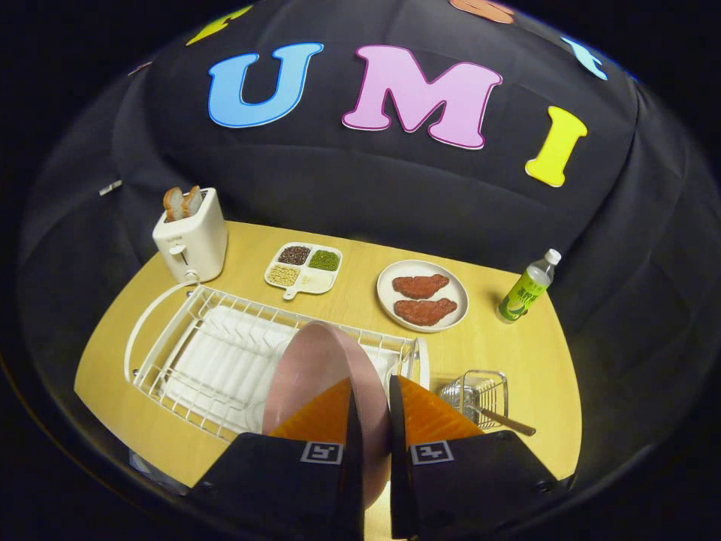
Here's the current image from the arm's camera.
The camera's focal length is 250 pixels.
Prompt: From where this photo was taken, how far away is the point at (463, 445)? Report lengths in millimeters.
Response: 57 millimeters

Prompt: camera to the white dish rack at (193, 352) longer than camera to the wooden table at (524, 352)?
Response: no

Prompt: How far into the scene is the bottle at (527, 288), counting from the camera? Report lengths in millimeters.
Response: 401 millimeters

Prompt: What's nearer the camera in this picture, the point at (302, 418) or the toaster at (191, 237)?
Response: the point at (302, 418)

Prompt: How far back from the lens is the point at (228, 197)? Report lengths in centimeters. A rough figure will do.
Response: 65 centimeters

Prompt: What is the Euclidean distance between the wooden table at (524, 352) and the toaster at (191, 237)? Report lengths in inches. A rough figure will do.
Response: 29 inches

